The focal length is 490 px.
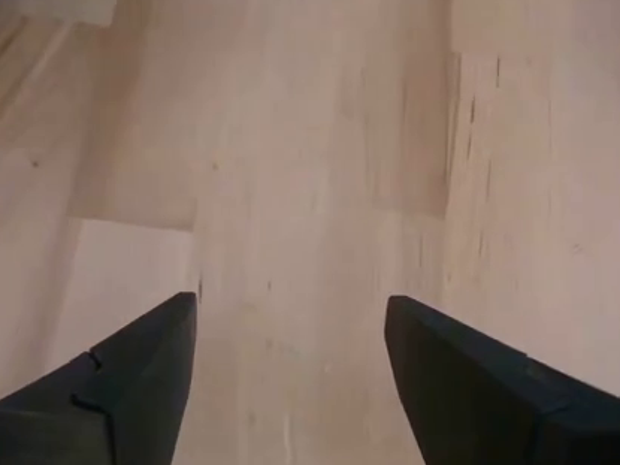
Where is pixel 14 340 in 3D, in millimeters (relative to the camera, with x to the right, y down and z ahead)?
(-96, 35, 147)

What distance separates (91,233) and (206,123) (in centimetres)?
5.7

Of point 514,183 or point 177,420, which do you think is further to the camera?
point 514,183

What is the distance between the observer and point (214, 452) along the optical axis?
0.496ft

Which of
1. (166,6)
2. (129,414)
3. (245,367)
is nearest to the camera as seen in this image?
(129,414)

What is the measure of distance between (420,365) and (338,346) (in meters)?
0.077

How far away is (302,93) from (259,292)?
7.7 centimetres

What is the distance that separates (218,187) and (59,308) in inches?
2.66

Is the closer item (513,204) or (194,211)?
(194,211)

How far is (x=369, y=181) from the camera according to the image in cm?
18.1

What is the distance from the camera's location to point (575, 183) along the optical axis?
0.645ft

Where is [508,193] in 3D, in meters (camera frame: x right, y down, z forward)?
(0.074, -0.015, 0.190)

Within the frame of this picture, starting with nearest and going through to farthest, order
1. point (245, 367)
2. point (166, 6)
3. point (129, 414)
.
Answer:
1. point (129, 414)
2. point (245, 367)
3. point (166, 6)

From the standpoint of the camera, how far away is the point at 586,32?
0.214 metres

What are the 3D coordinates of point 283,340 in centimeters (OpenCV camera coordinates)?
(-0.9, 3.6, 16.3)

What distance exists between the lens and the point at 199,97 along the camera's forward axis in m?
0.177

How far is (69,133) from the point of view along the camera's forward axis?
0.543 feet

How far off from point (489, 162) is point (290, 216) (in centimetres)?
8.0

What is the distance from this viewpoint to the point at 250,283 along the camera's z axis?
16.5 cm

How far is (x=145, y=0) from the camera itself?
0.182m

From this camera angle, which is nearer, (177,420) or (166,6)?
(177,420)

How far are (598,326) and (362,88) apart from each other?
0.399 feet

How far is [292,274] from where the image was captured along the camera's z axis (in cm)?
16.9
